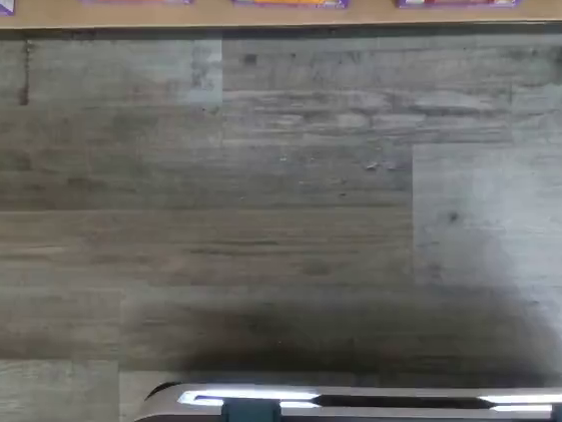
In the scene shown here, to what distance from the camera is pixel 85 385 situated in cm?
79.8

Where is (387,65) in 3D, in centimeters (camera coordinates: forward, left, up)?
(78.4, -13.7, 18.8)

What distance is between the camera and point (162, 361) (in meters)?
0.79

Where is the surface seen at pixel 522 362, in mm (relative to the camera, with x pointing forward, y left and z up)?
(766, -304, -190)

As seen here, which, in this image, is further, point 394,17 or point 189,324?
point 189,324

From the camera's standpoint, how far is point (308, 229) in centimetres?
78.5

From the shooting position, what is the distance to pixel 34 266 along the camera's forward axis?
2.646 ft

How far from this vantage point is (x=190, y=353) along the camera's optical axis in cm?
79.1

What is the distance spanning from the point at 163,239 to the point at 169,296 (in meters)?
0.08

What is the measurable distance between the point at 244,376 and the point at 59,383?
0.25m

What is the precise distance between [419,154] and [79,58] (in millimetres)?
466

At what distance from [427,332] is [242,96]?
15.23 inches

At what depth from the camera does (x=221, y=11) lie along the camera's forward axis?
73.1cm

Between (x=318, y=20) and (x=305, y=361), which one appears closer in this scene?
(x=318, y=20)

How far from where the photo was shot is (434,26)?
78.1cm

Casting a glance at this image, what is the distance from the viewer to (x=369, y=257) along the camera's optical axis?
30.70 inches

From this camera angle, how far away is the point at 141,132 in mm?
802

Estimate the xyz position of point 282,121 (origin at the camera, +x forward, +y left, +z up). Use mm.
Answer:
(791, -1, 117)

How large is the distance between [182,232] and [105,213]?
106 mm

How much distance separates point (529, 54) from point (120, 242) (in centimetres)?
58.0

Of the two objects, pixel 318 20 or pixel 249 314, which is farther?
pixel 249 314
